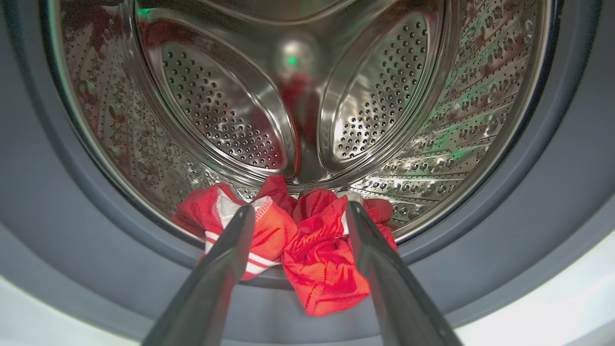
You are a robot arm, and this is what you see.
Depth of the blue-grey gasket near (47, 216) from the viewer? Roughly is fine.

In camera coordinates, the blue-grey gasket near (47, 216) has a depth of 10 cm.

Distance of the blue-grey gasket near (47, 216) relative to the spot at (533, 144)? Roughly is fine.

The distance from the spot at (533, 144) to the blue-grey gasket near (47, 216) is 27 cm.

Distance of the spot at (163, 293) from the lens? Roughly is fine.

The distance between the lens and the spot at (163, 293) is 15 cm.

